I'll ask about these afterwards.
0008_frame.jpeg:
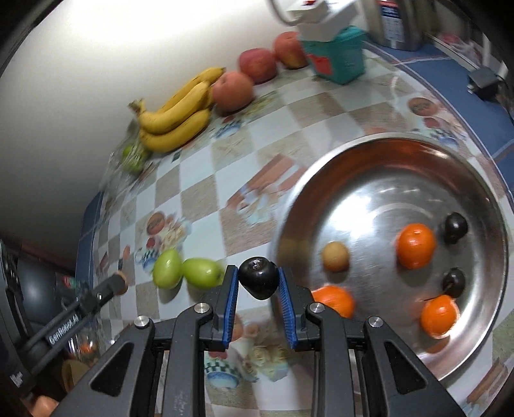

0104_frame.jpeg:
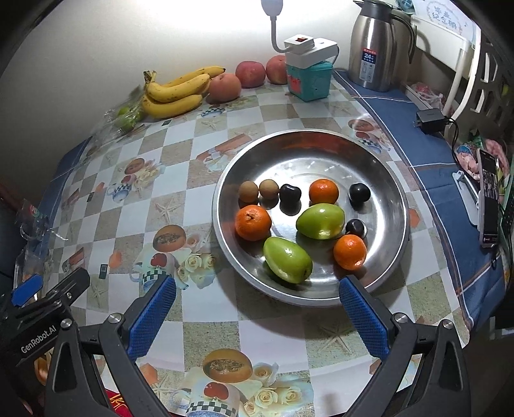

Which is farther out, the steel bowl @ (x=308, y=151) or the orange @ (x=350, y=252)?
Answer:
The steel bowl.
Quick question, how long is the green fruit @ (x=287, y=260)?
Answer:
Around 5.7 cm.
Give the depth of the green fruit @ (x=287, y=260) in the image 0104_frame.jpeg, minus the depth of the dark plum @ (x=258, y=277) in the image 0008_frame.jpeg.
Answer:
7.2 cm.
